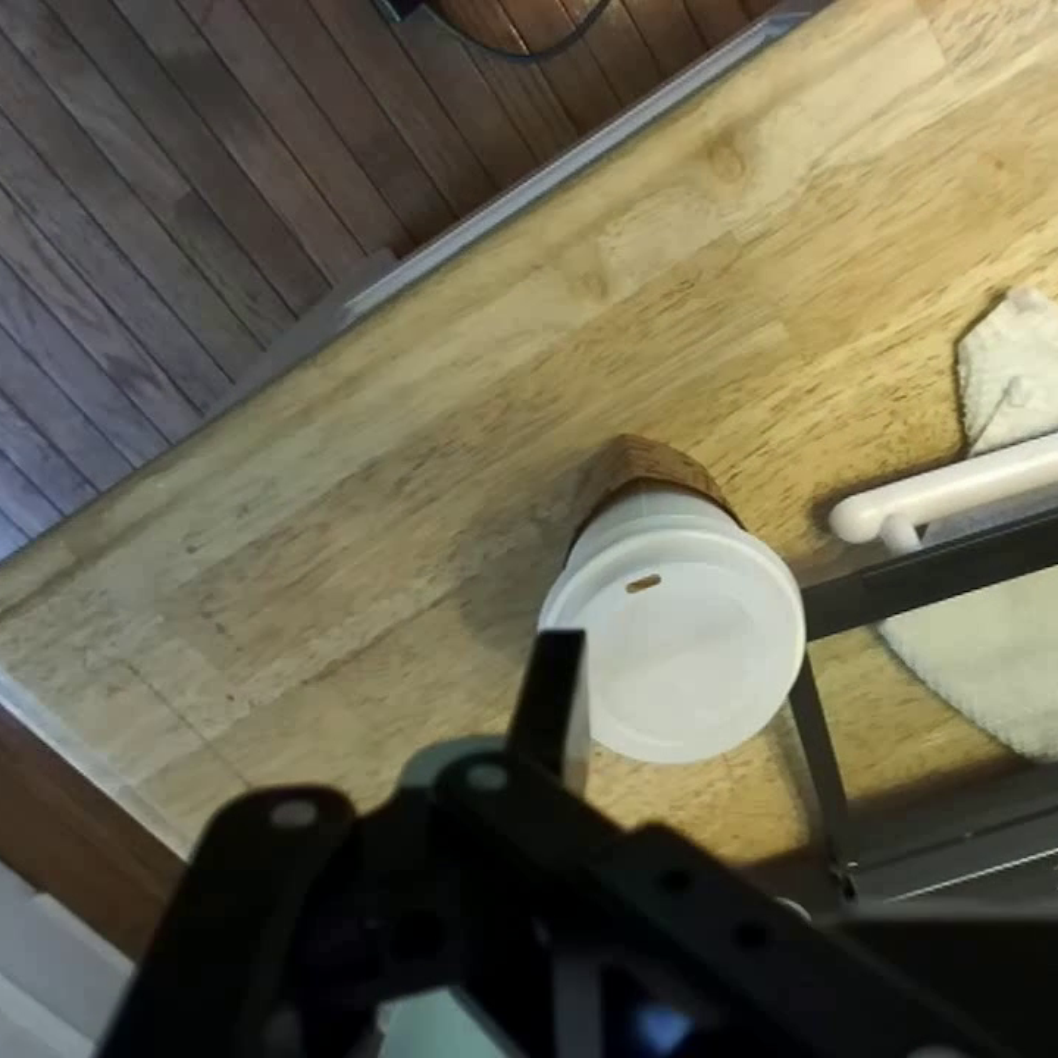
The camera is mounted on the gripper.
How much jaw opening does the white coffee cup located at (681, 597) require?

About 8.4 centimetres.

How far does the white coffee cup located at (681, 597) lie from the point of view of this shot?

The white coffee cup located at (681, 597) sits about 33.7 centimetres away.

